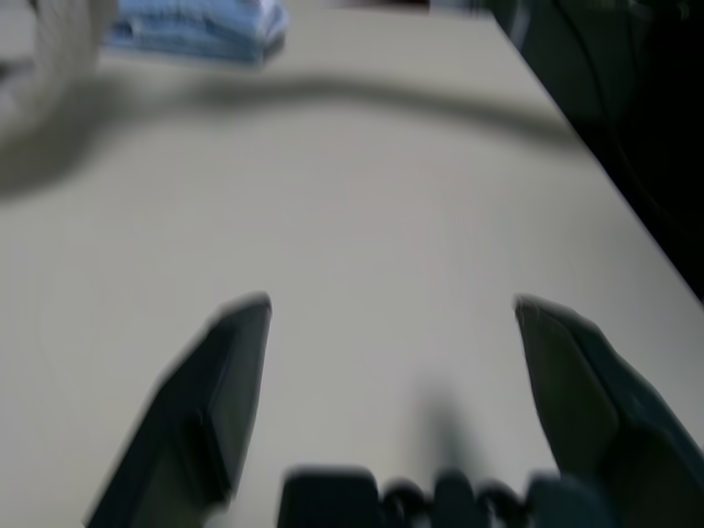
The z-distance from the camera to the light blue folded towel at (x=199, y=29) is 40.6 cm.
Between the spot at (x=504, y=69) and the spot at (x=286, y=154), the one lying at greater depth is the spot at (x=504, y=69).
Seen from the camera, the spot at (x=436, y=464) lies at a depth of 14.5 cm.
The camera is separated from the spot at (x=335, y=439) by 14.9 cm.
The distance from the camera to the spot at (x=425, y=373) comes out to 17.1 cm.
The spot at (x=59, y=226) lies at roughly 22.5 cm from the camera.
